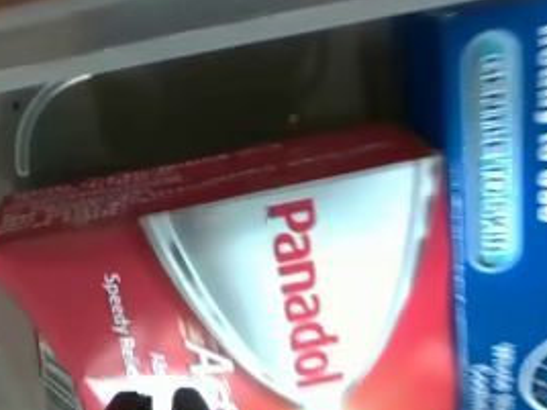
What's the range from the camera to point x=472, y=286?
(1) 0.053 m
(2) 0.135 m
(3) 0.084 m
2
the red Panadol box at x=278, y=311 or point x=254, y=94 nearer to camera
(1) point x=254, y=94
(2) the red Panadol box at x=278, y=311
2
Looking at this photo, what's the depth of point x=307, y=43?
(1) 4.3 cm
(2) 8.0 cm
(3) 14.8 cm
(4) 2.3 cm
3
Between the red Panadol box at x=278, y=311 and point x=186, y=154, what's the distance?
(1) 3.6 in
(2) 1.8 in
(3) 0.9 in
2
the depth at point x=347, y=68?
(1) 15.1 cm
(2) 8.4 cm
1
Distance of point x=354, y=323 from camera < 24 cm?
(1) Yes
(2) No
1
